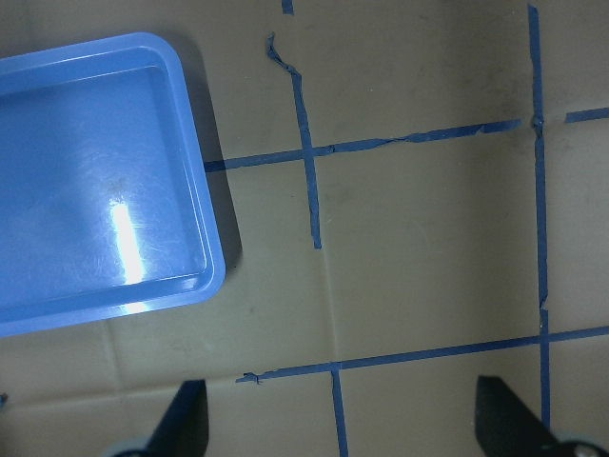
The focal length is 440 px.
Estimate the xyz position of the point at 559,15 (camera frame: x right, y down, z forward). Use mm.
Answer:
(246, -208, 429)

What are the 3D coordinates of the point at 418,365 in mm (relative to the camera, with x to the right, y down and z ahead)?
(126, 154, 499)

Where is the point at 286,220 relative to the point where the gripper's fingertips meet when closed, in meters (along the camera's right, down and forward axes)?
(-0.032, -0.066, 0.306)

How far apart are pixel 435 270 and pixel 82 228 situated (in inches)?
14.90

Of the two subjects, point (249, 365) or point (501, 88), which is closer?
point (501, 88)

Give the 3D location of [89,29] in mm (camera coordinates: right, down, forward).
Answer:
(-211, -194, 429)

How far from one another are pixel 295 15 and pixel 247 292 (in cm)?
28.6

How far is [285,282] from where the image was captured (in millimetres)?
479

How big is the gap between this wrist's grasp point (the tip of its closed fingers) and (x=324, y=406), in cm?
37.8

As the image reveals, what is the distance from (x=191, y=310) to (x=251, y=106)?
228mm

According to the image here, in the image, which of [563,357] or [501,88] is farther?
[563,357]

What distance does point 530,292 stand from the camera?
48.3 cm

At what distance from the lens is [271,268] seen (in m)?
0.476

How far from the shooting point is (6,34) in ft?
1.412

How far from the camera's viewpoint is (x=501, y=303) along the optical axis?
1.592 feet

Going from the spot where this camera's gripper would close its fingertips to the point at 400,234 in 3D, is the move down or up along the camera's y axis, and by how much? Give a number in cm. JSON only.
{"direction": "up", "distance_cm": 5.1}

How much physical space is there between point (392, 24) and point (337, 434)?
0.449 meters

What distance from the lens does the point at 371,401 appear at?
507 mm

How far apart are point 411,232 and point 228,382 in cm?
26.4

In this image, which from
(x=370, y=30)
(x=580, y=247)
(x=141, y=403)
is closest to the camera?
(x=370, y=30)

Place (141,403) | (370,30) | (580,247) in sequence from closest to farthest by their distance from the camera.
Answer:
(370,30) → (580,247) → (141,403)

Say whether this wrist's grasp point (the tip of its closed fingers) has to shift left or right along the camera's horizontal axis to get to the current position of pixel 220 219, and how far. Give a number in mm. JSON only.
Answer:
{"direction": "left", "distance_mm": 102}

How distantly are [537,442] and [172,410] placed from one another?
96 millimetres

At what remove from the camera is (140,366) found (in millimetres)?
499

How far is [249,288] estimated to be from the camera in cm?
48.0

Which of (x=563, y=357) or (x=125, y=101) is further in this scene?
(x=563, y=357)

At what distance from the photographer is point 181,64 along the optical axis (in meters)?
0.407
